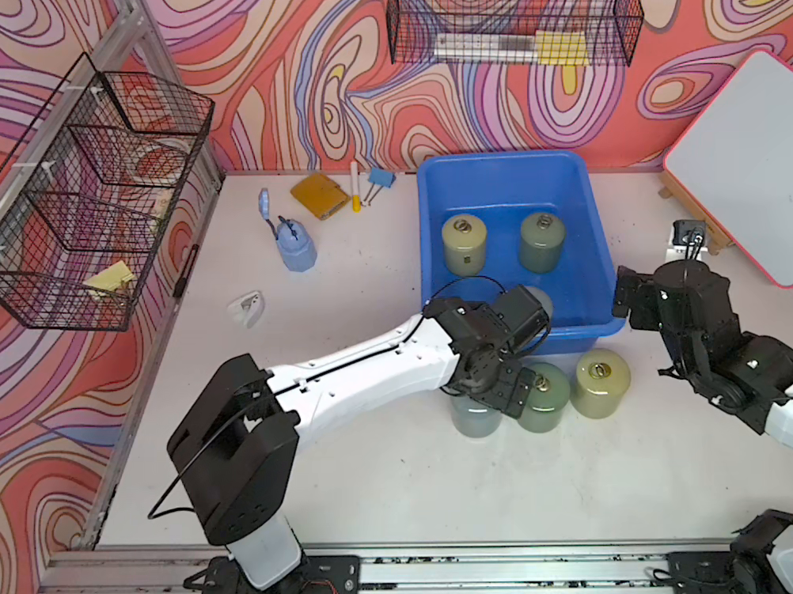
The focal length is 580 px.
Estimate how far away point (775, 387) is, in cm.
52.8
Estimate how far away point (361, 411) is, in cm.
50.7
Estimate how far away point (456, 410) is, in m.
0.829
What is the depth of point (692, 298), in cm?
57.4
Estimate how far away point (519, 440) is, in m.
0.880
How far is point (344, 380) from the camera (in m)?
0.500
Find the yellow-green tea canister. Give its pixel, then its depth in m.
(602, 375), 0.836 m
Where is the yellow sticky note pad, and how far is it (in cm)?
(322, 197), 117.3 cm
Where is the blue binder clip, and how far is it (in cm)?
(379, 178), 120.7 cm
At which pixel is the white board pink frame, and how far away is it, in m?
(788, 175), 1.143 m
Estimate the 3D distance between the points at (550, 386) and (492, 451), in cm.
13.8
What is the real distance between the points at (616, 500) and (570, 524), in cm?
7.4
